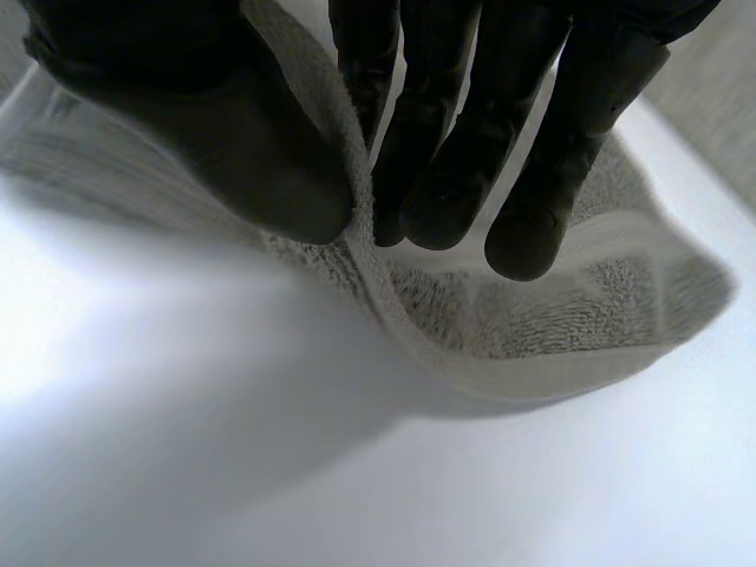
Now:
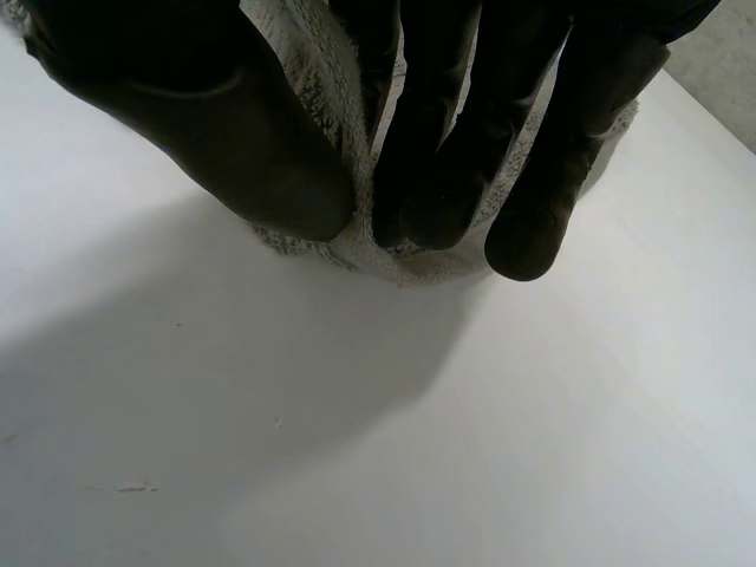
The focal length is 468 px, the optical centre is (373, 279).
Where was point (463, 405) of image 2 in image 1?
out of view
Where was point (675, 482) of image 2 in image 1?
out of view
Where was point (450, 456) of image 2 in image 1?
out of view
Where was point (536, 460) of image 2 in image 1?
out of view
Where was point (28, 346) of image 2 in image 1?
out of view
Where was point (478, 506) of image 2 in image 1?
out of view
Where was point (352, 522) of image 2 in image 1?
out of view
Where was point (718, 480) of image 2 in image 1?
out of view
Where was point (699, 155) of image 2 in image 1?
out of view
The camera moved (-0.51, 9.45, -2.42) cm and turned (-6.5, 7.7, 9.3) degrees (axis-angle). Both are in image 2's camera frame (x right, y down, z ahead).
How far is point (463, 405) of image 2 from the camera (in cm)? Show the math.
Match in image 1: out of view, so can't triangulate
Estimated depth ≈ 14.6 cm
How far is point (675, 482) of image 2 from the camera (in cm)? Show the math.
Match in image 1: out of view, so can't triangulate
Estimated depth ≈ 17.2 cm
